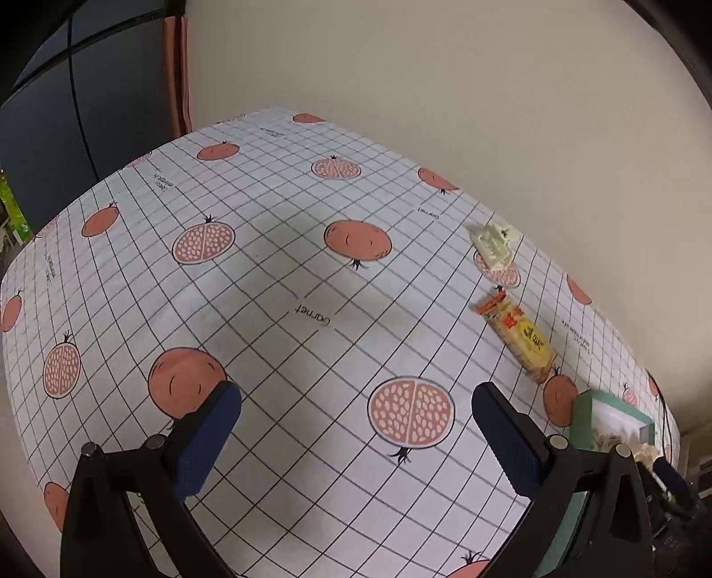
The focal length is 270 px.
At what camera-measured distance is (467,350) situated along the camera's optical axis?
0.785 ft

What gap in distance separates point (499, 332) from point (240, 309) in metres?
0.244

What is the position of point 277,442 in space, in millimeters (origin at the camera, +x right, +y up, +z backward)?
(-55, -96, -172)

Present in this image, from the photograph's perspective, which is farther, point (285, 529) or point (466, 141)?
point (466, 141)

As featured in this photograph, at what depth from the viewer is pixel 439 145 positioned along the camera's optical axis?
41.0 centimetres

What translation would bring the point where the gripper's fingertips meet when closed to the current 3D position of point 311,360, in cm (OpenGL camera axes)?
(-3.4, -0.8, -7.9)

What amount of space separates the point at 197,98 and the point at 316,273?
1270 mm

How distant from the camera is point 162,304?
20.6cm

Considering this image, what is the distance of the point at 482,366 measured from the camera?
0.233 metres

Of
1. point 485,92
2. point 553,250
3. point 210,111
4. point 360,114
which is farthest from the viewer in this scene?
point 210,111

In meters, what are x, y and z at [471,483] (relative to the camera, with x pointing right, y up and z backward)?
(0.095, -0.144, -0.173)

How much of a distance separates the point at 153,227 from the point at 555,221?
1.923 feet

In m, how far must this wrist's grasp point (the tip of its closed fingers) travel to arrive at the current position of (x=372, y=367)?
0.087

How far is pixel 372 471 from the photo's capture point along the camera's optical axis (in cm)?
17.1

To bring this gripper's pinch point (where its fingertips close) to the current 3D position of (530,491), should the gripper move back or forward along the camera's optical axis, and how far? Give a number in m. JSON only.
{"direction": "back", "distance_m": 0.076}

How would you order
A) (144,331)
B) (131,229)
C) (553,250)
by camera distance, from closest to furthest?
(144,331) < (131,229) < (553,250)

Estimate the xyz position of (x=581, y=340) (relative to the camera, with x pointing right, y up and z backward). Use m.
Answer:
(0.310, -0.047, -0.278)

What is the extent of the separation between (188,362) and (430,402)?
0.652 ft

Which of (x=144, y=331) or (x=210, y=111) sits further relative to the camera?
(x=210, y=111)

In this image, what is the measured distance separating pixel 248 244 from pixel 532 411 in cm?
33.2

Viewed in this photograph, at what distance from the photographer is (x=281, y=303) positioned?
23.1 cm

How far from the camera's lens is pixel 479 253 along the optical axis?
12.50 inches

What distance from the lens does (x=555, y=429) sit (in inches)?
8.11

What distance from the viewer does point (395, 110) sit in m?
0.415

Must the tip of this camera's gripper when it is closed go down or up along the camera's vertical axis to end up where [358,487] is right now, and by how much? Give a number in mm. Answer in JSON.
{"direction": "down", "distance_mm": 93}

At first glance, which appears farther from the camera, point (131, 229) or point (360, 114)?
point (360, 114)

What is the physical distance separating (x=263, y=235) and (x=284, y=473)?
0.223 meters
